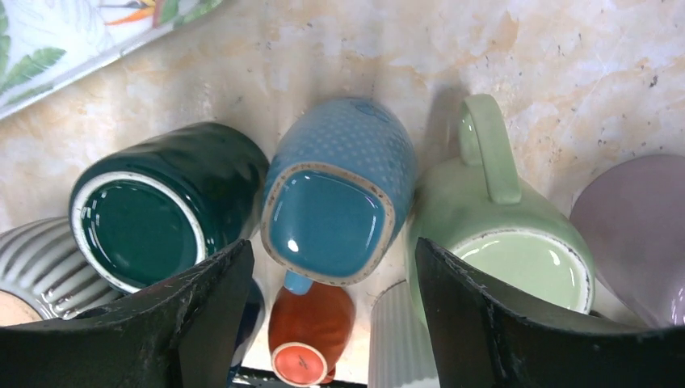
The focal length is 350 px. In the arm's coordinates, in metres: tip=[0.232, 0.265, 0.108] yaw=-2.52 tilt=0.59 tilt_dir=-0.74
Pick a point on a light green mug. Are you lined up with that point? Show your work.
Light green mug: at (484, 214)
Spot straight below the gripper: (333, 244)
Error right in the image ~ 0.064 m
Error up in the image ~ 0.012 m
Image right, in the arm's axes = (cos(yaw), sin(yaw)) = (cos(-2.52), sin(-2.52)) = (-0.813, -0.582)
Image up, in the arm's axes = (-sin(yaw), cos(yaw)) = (0.582, -0.813)
Move = error right * image right + error up * image up = 0.064 * (-0.813, -0.582) + 0.012 * (0.582, -0.813) = (-0.045, -0.047) m
Goal = tip + move = (0.232, 0.265) + (-0.045, -0.047) = (0.187, 0.218) m
Distance to move = sqrt((-0.045)**2 + (-0.047)**2) = 0.065 m
Lined up (within 0.02 m)? 0.065 >= 0.02, so no
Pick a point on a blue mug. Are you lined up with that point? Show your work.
Blue mug: at (341, 175)
Spot straight below the gripper: (333, 244)
Error right in the image ~ 0.005 m
Error up in the image ~ 0.032 m
Image right, in the arm's axes = (cos(yaw), sin(yaw)) = (cos(-2.52), sin(-2.52)) = (-0.813, -0.582)
Image up, in the arm's axes = (-sin(yaw), cos(yaw)) = (0.582, -0.813)
Move = error right * image right + error up * image up = 0.005 * (-0.813, -0.582) + 0.032 * (0.582, -0.813) = (0.015, -0.029) m
Goal = tip + move = (0.232, 0.265) + (0.015, -0.029) = (0.247, 0.236) m
Distance to move = sqrt(0.015**2 + (-0.029)**2) = 0.033 m
Lined up (within 0.02 m)? 0.033 >= 0.02, so no
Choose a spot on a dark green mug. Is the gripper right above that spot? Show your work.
Dark green mug: at (165, 204)
Spot straight below the gripper: (333, 244)
Error right in the image ~ -0.082 m
Error up in the image ~ 0.011 m
Image right, in the arm's axes = (cos(yaw), sin(yaw)) = (cos(-2.52), sin(-2.52)) = (-0.813, -0.582)
Image up, in the arm's axes = (-sin(yaw), cos(yaw)) = (0.582, -0.813)
Move = error right * image right + error up * image up = -0.082 * (-0.813, -0.582) + 0.011 * (0.582, -0.813) = (0.073, 0.039) m
Goal = tip + move = (0.232, 0.265) + (0.073, 0.039) = (0.305, 0.304) m
Distance to move = sqrt(0.073**2 + 0.039**2) = 0.083 m
Lined up (within 0.02 m)? 0.083 >= 0.02, so no
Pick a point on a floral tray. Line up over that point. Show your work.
Floral tray: at (65, 36)
Spot straight below the gripper: (333, 244)
Error right in the image ~ -0.187 m
Error up in the image ~ 0.095 m
Image right, in the arm's axes = (cos(yaw), sin(yaw)) = (cos(-2.52), sin(-2.52)) = (-0.813, -0.582)
Image up, in the arm's axes = (-sin(yaw), cos(yaw)) = (0.582, -0.813)
Move = error right * image right + error up * image up = -0.187 * (-0.813, -0.582) + 0.095 * (0.582, -0.813) = (0.207, 0.032) m
Goal = tip + move = (0.232, 0.265) + (0.207, 0.032) = (0.439, 0.297) m
Distance to move = sqrt(0.207**2 + 0.032**2) = 0.209 m
Lined up already (within 0.02 m)? 0.209 >= 0.02, so no
